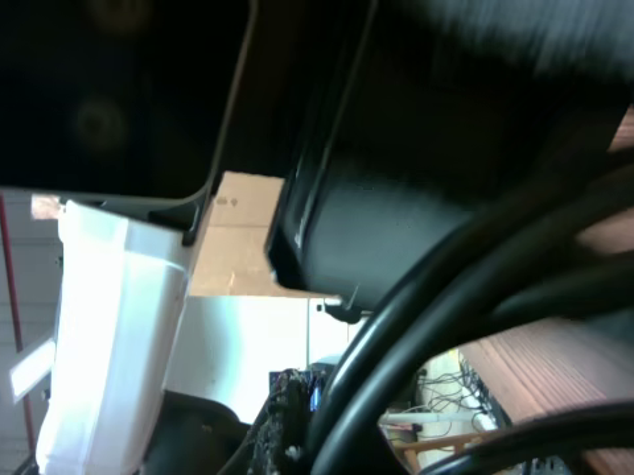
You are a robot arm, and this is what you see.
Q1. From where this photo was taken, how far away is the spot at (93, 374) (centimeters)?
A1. 22

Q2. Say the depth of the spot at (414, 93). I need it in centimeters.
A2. 8

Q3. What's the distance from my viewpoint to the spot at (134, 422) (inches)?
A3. 9

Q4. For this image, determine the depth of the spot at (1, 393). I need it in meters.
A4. 2.53

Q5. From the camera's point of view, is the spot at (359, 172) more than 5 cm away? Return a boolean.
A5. true

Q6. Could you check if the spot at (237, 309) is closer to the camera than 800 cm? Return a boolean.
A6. true

